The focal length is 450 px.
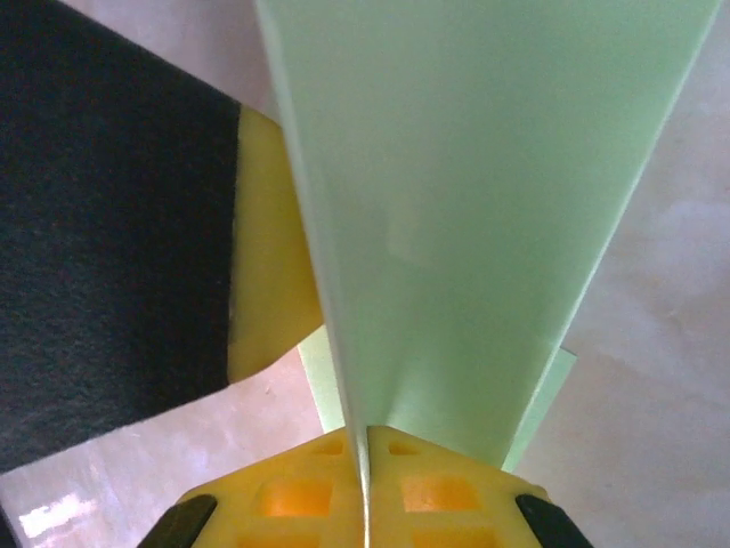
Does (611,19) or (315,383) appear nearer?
(611,19)

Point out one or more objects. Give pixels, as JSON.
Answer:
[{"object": "folded paper", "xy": [456, 206]}]

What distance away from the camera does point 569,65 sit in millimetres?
73

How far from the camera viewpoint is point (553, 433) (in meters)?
0.084

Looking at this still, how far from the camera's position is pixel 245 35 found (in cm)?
12.3

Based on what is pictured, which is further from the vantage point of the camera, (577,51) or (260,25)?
(260,25)

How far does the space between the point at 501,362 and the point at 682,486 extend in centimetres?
3.4

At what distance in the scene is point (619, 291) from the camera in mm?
75

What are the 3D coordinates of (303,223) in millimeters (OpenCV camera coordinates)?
(-9, -8, 66)

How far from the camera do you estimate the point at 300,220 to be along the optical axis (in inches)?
2.56

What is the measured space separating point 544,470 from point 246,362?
0.062 meters

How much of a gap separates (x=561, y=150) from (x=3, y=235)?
3.12 inches

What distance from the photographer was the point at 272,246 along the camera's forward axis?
2.37 inches

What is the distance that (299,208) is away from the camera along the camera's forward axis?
0.065m

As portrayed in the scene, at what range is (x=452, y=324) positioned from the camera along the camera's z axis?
0.087 meters

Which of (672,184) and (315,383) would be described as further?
(315,383)

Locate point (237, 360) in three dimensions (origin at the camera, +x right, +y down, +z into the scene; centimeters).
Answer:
(-1.7, 1.1, 6.0)

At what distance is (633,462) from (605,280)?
0.104 feet
